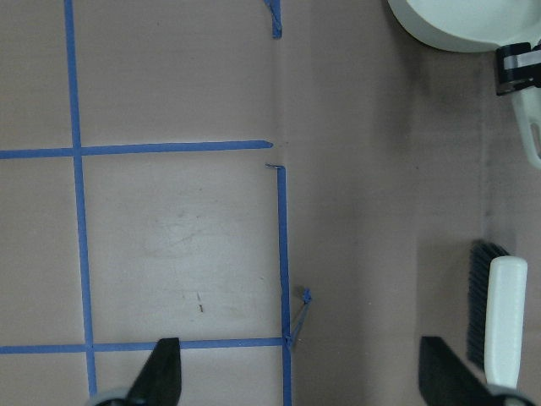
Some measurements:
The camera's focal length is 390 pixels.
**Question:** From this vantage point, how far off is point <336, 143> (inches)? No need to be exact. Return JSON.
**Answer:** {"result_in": 18}

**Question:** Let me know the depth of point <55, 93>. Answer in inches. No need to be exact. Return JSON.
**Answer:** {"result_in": 18}

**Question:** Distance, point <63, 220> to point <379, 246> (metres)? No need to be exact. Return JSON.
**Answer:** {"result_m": 0.38}

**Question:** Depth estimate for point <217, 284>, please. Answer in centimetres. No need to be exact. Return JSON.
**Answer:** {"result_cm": 47}

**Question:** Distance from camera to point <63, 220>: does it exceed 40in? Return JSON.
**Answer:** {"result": false}

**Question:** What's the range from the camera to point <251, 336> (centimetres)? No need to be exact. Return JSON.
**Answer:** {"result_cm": 48}

